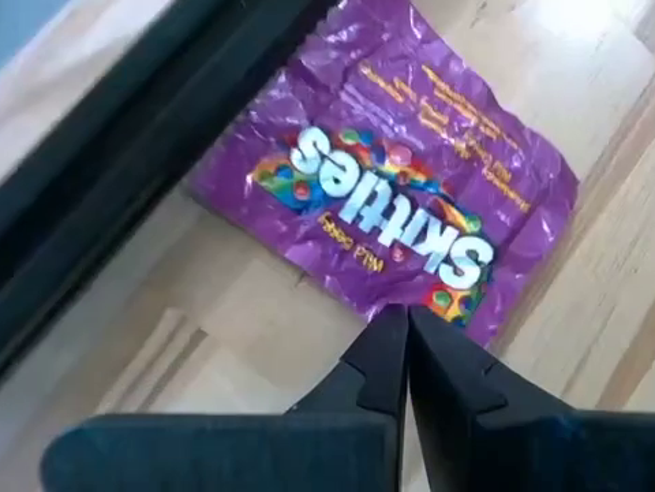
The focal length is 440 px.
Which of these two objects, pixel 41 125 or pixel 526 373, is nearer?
pixel 41 125

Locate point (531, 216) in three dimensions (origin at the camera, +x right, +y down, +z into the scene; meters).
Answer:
(0.056, -0.008, 0.116)

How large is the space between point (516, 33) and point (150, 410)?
135 mm

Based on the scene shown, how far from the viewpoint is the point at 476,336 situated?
4.40 inches

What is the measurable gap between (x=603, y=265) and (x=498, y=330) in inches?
1.56

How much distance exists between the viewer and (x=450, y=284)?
11.1 centimetres

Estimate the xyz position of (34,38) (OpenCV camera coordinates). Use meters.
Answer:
(-0.059, -0.042, 0.095)

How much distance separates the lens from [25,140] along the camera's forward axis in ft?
0.300

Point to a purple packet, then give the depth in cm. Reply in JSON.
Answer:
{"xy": [388, 185], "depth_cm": 11.0}

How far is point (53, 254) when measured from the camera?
0.096 m

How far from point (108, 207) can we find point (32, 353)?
0.037m

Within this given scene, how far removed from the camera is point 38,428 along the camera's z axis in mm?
104

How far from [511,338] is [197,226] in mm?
87

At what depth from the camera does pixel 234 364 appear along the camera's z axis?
0.109 m

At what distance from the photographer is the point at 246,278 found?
0.109 m

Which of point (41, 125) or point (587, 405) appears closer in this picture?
point (41, 125)

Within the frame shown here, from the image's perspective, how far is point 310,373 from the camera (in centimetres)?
11.1
